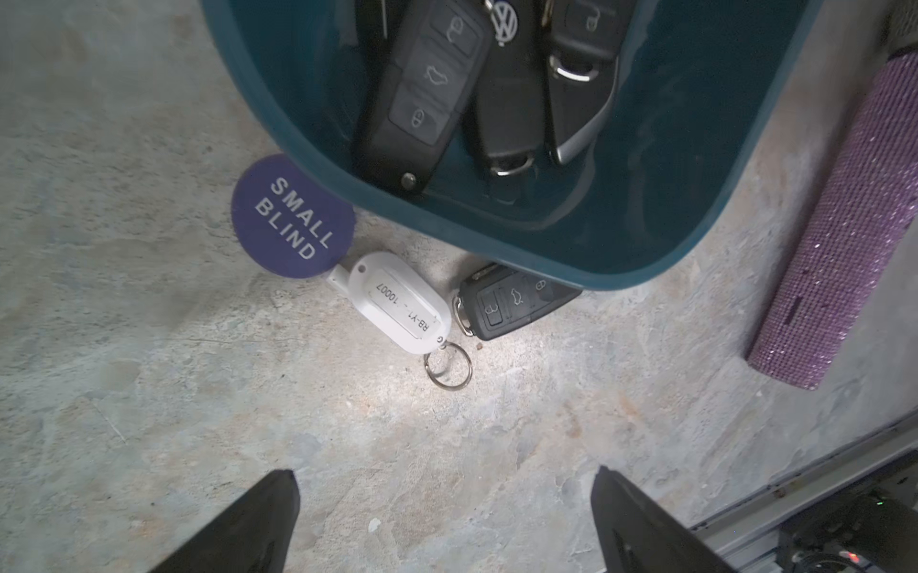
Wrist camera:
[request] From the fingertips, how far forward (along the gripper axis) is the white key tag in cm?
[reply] 6.6
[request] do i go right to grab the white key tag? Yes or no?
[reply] no
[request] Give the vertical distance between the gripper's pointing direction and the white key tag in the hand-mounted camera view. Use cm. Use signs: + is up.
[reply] +2.2
